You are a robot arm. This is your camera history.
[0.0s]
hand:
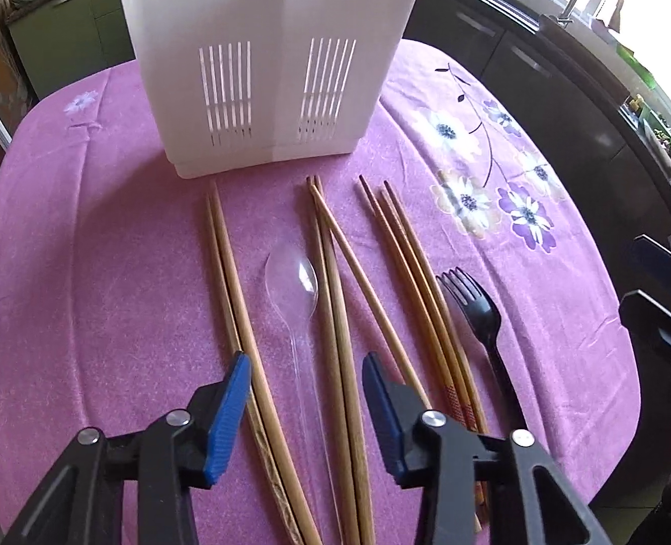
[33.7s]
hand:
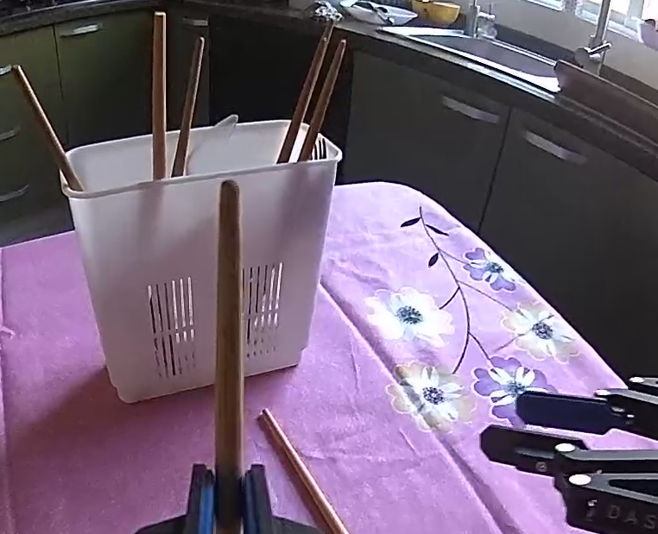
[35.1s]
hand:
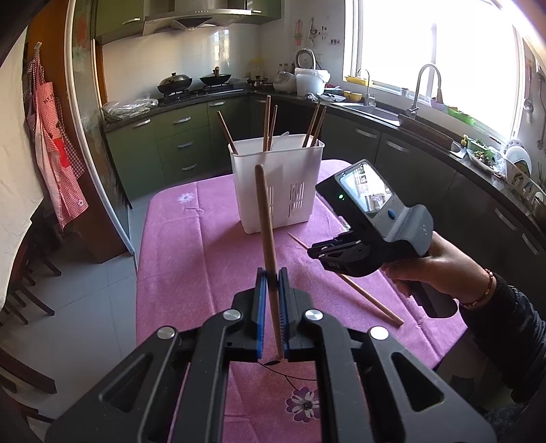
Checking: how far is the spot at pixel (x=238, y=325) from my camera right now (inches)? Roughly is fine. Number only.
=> 3
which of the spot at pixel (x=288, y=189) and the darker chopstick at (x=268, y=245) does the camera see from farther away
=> spot at pixel (x=288, y=189)
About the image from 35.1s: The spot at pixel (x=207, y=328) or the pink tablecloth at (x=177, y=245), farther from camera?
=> pink tablecloth at (x=177, y=245)
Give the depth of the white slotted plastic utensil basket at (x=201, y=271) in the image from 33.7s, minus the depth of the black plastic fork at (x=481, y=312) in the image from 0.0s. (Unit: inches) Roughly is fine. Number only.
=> 4
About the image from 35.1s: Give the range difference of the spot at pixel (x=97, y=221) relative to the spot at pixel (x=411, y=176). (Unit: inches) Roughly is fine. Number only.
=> 7
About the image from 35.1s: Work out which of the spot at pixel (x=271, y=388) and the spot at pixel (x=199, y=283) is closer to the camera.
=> spot at pixel (x=271, y=388)
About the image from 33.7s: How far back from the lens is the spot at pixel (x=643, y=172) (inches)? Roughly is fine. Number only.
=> 30
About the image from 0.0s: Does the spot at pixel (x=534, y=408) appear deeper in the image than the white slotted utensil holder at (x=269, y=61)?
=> yep
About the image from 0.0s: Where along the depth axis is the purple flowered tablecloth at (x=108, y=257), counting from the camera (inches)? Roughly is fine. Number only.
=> 6
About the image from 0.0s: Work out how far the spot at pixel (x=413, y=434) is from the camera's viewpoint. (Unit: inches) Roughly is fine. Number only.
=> 3
